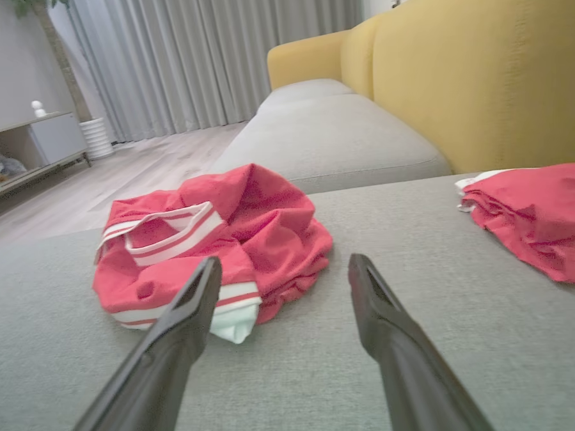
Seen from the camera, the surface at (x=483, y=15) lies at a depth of 21.5 in.
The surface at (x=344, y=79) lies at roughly 93.1 in from the camera.
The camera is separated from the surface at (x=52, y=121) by 96.9 in.
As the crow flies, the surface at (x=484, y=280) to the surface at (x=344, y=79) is 93.5 in.
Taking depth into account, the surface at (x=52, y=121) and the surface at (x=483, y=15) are 115.4 in apart.
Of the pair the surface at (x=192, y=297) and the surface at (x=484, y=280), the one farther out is the surface at (x=484, y=280).
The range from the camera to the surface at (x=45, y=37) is 116.5 in.
